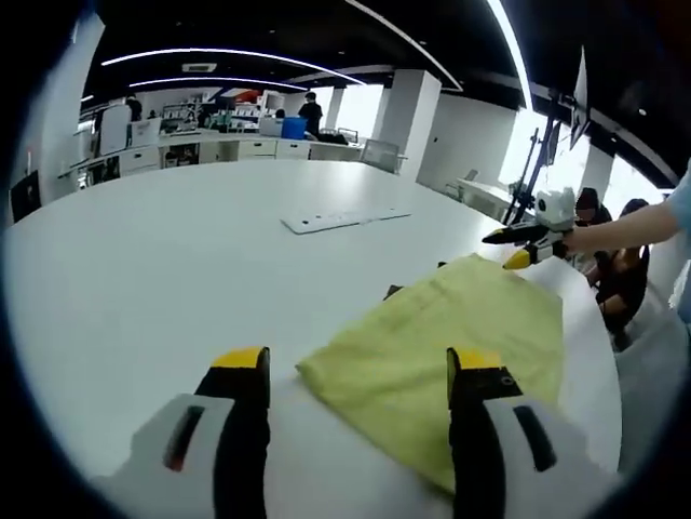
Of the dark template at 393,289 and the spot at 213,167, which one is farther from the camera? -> spot at 213,167
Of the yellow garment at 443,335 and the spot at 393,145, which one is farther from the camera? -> spot at 393,145
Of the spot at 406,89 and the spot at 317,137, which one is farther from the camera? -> spot at 406,89
